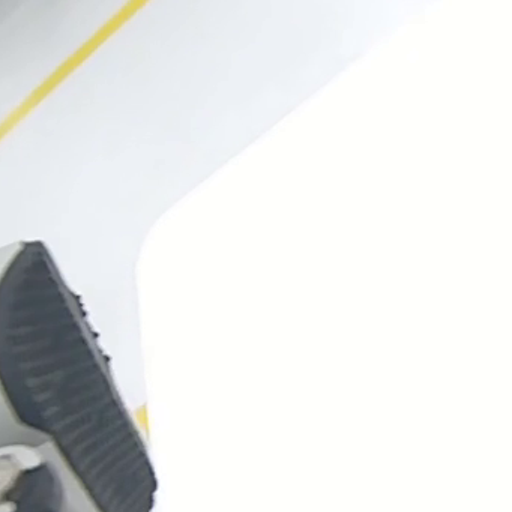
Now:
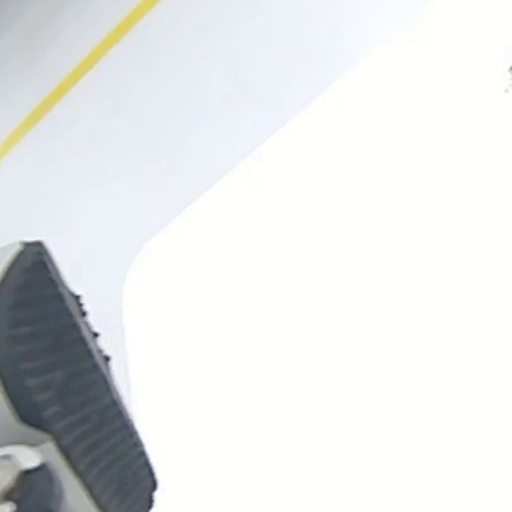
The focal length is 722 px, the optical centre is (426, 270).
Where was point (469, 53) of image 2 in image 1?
[494, 38]
